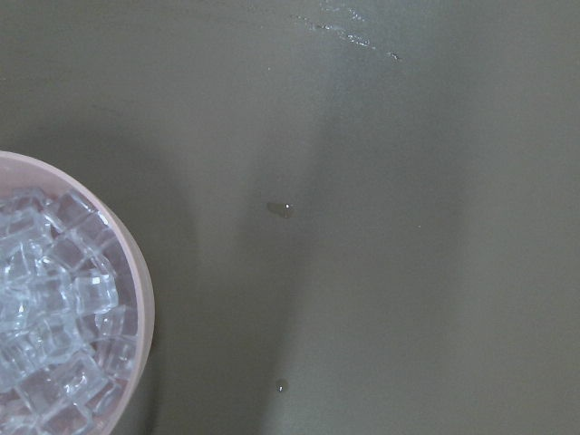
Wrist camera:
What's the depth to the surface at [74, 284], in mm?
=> The camera is 271 mm from the surface at [74, 284].
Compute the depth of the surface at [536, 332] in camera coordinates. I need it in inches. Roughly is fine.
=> It's about 12 in away.
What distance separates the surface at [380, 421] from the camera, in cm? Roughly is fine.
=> About 31 cm from the camera.
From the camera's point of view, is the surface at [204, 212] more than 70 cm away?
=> No
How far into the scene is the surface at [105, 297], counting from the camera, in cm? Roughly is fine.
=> About 27 cm.
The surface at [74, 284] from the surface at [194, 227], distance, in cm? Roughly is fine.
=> About 9 cm.
